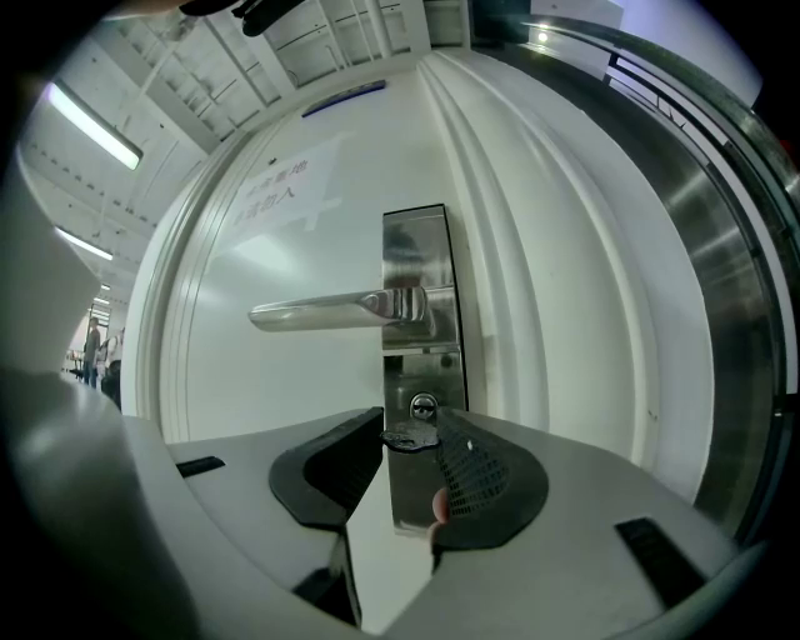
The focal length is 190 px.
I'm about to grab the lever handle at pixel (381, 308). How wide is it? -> 2.0 cm
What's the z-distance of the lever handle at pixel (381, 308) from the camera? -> 10.1 cm
